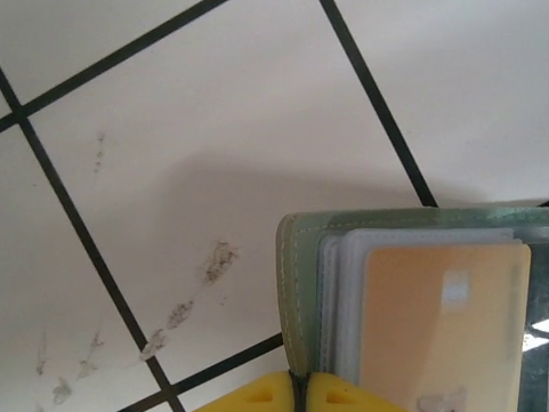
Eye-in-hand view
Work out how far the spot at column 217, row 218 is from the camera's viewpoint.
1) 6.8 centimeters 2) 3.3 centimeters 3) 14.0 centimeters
3)
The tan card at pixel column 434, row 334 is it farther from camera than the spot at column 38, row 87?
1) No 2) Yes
1)
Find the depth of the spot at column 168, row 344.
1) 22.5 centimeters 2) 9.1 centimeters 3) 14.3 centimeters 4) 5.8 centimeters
3)
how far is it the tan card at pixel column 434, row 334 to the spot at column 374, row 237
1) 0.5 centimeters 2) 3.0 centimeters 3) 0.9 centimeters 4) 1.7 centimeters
2)
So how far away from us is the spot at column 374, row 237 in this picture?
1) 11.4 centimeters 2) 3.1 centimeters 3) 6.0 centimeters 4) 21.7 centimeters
1)
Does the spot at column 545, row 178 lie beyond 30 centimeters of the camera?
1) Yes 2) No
2)
